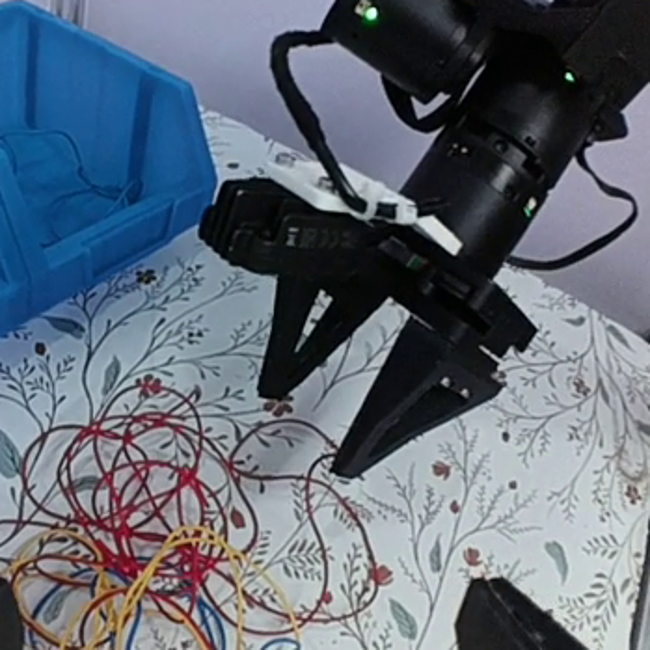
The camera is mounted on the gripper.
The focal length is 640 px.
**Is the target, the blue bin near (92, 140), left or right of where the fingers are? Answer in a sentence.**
Relative to the end effector, the blue bin near (92, 140) falls on the left.

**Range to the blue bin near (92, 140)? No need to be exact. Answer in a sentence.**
The camera depth at the blue bin near (92, 140) is 47 centimeters.

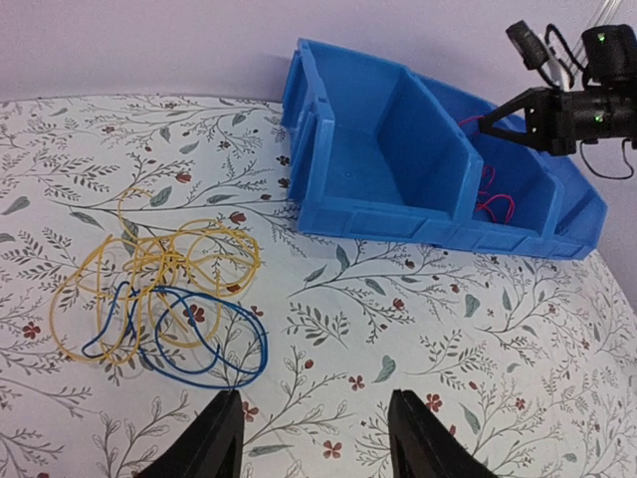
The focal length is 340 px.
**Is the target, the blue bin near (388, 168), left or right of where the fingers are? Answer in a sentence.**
Relative to the end effector, the blue bin falls on the right.

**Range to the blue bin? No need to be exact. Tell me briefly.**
The camera depth at the blue bin is 42 centimeters.

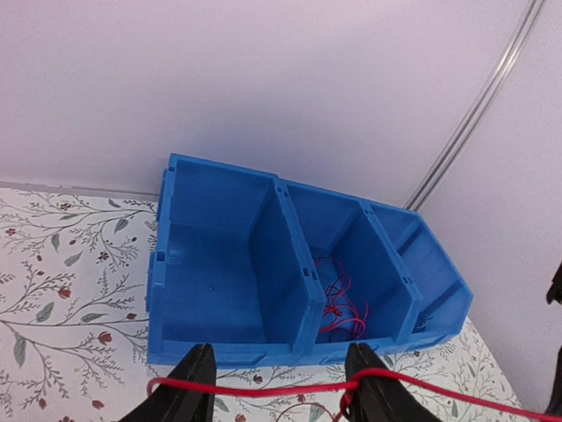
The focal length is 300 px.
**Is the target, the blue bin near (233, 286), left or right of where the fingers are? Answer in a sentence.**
Relative to the end effector, the blue bin near (233, 286) falls on the left.

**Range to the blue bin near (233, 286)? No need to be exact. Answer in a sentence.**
The camera depth at the blue bin near (233, 286) is 37 centimeters.

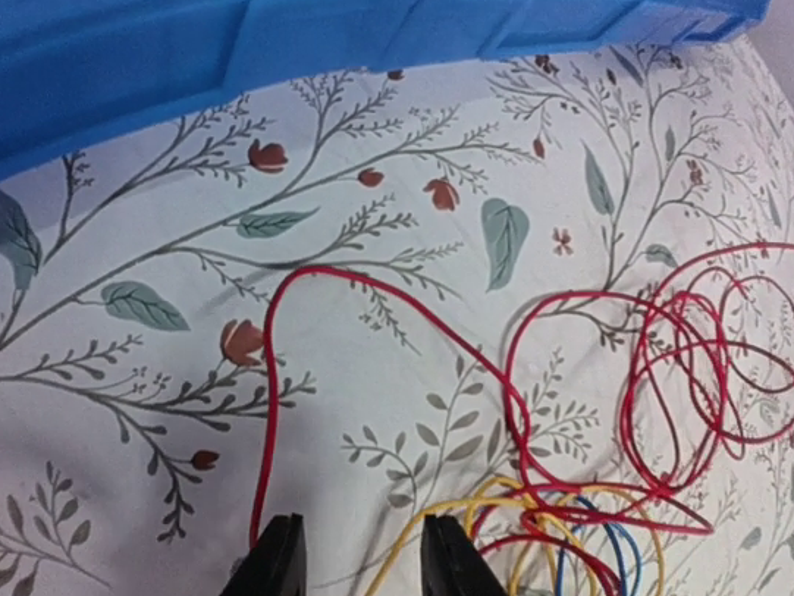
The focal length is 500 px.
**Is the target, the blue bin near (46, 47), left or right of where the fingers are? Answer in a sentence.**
Relative to the end effector, the blue bin falls on the left.

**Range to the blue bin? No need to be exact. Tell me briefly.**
The camera depth at the blue bin is 7 centimeters.

